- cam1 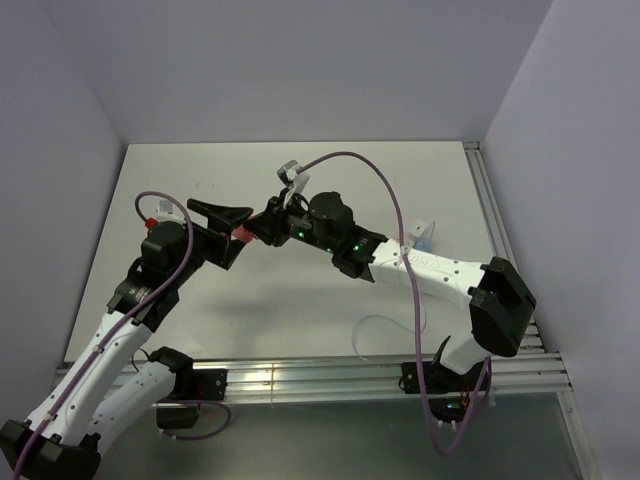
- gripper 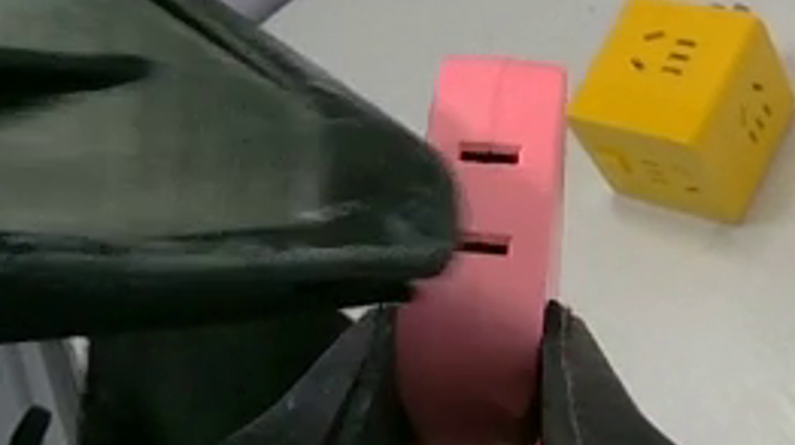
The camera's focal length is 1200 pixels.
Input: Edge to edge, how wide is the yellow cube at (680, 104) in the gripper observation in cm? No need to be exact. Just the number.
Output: 8
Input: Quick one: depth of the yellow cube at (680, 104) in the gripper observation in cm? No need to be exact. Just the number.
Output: 43
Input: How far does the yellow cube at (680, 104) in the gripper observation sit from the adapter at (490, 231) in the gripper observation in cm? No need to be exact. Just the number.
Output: 30
